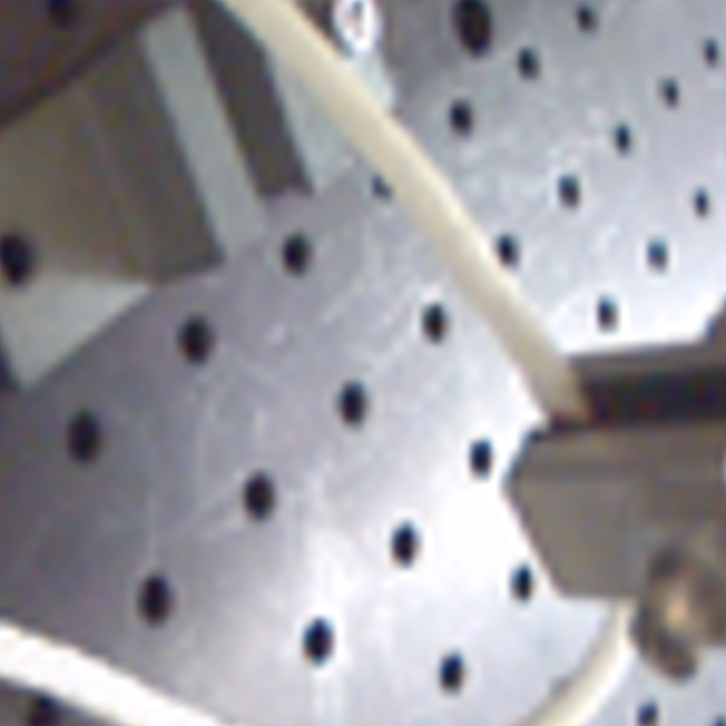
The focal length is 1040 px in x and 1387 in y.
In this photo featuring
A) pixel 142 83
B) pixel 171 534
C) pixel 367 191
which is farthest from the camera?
pixel 367 191

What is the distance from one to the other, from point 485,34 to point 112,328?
107 millimetres

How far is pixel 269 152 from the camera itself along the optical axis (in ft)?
0.54

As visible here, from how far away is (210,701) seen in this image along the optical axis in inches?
7.02

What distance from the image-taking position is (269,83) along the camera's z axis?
159mm

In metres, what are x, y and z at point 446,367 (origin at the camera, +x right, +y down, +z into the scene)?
(0.017, 0.001, 0.212)

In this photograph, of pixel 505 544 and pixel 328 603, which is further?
pixel 505 544

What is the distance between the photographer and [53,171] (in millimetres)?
158

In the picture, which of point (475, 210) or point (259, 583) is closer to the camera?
point (259, 583)

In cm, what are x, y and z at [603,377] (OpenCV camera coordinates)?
(3.1, 0.1, 13.3)

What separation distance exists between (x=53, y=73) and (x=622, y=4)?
150 mm

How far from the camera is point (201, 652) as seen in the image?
17.7 centimetres

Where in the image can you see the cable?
[466, 240]

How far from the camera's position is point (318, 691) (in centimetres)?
19.2

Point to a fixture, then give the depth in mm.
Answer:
(112, 152), 161 mm

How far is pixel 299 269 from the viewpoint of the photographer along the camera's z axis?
20.7 cm

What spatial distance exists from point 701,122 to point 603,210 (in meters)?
0.05

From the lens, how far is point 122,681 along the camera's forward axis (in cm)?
15.5
